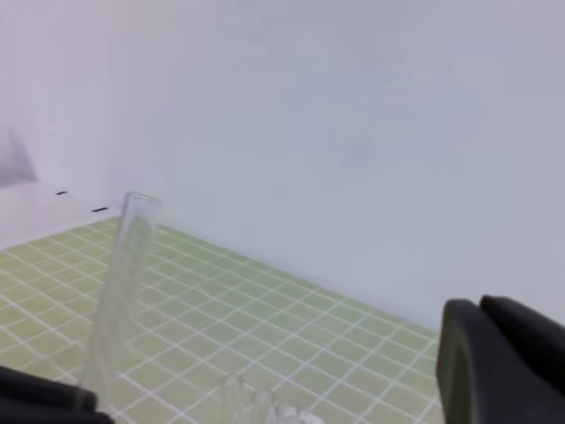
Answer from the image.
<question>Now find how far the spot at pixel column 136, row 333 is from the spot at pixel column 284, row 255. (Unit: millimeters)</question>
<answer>289 mm</answer>
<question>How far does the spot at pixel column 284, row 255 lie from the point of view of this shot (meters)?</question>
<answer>0.885 m</answer>
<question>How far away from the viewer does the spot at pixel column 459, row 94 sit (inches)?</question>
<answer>24.9 in</answer>
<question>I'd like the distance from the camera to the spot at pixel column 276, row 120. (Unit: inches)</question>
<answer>32.5 in</answer>
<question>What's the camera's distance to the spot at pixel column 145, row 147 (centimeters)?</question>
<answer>104.5 cm</answer>
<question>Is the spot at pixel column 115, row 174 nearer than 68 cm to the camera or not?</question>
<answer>no</answer>
